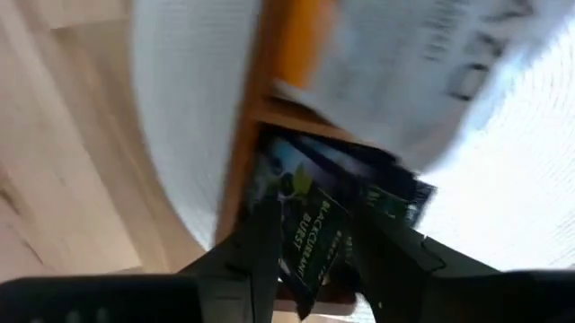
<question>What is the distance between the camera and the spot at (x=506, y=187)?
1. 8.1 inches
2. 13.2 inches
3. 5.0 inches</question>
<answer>1</answer>
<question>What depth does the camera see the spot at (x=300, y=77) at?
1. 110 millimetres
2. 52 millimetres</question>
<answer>1</answer>
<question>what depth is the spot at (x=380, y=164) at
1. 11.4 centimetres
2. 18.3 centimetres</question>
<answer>1</answer>
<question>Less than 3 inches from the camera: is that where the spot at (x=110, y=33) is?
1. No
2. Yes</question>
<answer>1</answer>
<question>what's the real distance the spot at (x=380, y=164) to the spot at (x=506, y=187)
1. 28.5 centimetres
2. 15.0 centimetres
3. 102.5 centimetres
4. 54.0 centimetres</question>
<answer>2</answer>
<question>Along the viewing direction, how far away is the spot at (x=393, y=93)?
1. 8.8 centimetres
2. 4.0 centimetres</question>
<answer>1</answer>
